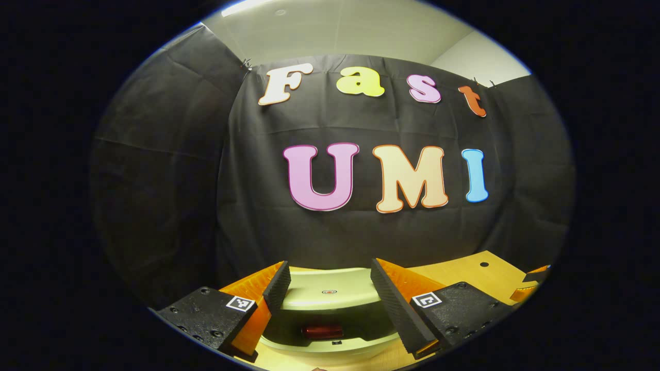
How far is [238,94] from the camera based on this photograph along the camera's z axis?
644 mm

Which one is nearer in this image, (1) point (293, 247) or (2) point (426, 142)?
(2) point (426, 142)

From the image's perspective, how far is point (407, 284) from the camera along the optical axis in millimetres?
87

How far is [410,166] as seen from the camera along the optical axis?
60.8 cm

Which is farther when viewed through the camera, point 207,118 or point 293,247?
point 293,247

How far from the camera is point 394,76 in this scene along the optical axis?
59.7 cm

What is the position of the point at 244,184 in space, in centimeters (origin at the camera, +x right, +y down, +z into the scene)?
(-40.9, -2.2, 71.5)

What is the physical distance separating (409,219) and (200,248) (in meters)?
0.894

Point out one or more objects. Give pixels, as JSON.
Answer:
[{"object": "bin", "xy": [330, 337]}]

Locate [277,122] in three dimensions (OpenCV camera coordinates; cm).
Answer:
(-23.3, -33.7, 66.3)

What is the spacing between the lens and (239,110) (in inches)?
26.26

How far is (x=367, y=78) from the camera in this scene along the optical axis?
61.4 centimetres

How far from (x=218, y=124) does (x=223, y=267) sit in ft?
2.632

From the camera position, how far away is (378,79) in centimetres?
60.8

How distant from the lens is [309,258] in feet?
2.339

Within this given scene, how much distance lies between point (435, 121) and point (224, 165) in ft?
3.358

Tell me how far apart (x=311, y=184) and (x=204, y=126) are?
1.770ft
